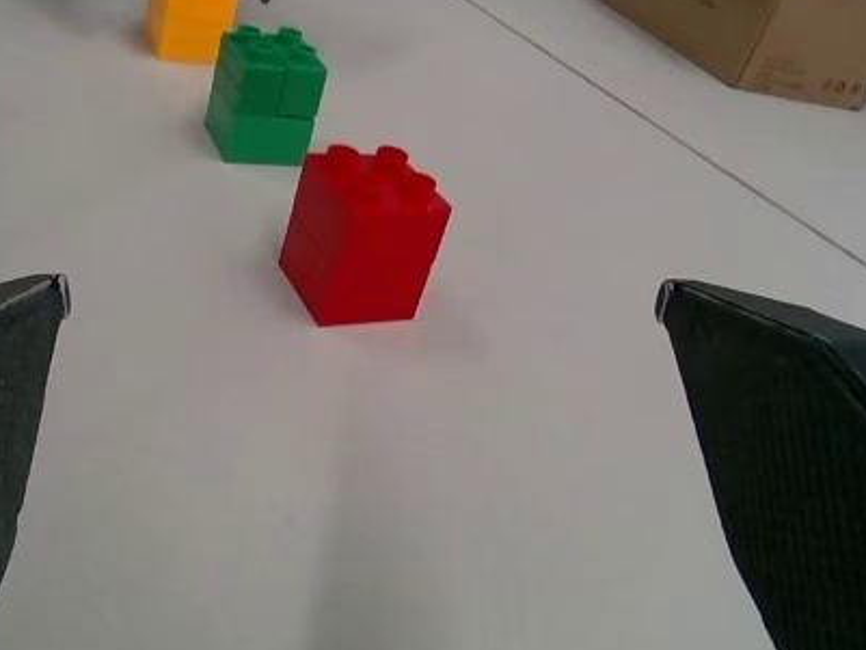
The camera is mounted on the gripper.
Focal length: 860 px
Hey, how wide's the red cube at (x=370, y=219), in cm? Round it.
approximately 4 centimetres
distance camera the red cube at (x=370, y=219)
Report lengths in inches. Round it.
approximately 9 inches
